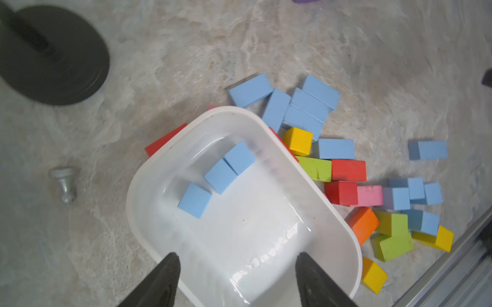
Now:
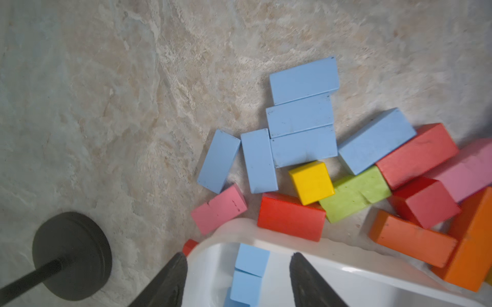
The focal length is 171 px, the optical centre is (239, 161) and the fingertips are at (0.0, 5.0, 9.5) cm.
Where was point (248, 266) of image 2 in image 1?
[233, 161]
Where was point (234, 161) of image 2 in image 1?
[257, 101]
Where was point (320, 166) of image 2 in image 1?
[309, 133]
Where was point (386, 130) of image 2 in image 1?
[342, 146]
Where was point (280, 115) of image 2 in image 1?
[302, 96]
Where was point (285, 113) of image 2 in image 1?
[305, 98]
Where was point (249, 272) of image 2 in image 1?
[231, 165]
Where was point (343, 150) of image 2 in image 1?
[320, 140]
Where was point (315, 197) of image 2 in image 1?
[298, 149]
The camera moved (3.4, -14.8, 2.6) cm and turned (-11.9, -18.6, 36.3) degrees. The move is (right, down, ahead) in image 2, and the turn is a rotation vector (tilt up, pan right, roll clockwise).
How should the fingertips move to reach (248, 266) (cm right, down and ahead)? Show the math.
Same point in image 1: (233, 161)
Lens distortion: small
Corrected for the turn = (233, 161) rotated by (11.9, 18.6, -36.3) degrees = (276, 112)
Disparity in y = 112 − 266 = -154 px
Pixels from centre = 112 − 161 = -49 px
Depth = (focal length × move down − pixels from centre × move ahead) ÷ disparity = (171 × (-14.8) − (-49) × 2.6) ÷ (-154) = (-2530.8 − (-127.4)) ÷ (-154) = -2403.4 ÷ (-154) = 15.6 cm
Right of the camera ≈ 0.8 cm
Down from the camera ≈ 9.0 cm
From the fingertips = (right, down, depth) − fingertips = (0.8, 9.0, 15.6) − (0.0, 5.0, 9.5) = (0.8, 4.0, 6.1) cm
Between the fingers? no
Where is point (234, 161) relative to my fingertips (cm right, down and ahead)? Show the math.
Same point in image 1: (257, 101)
Lens distortion: small
Corrected for the turn = (257, 101) rotated by (11.9, 18.6, -36.3) degrees = (259, 37)
Disparity in y = 37 − 161 = -124 px
Pixels from centre = 37 − 161 = -124 px
Depth = (focal length × move down − pixels from centre × move ahead) ÷ disparity = (171 × (-14.8) − (-124) × 2.6) ÷ (-124) = (-2530.8 − (-322.4)) ÷ (-124) = -2208.4 ÷ (-124) = 17.8 cm
Right of the camera = (x − centre x) × depth ÷ focal length = (234 − 239) × 17.8 ÷ 171 = -0.5 cm
Down from the camera = (y − centre y) × depth ÷ focal length = (161 − 161) × 17.8 ÷ 171 = 0.0 cm
From the fingertips = (right, down, depth) − fingertips = (-0.5, 0.0, 17.8) − (0.0, 5.0, 9.5) = (-0.5, -5.0, 8.3) cm
Between the fingers? no
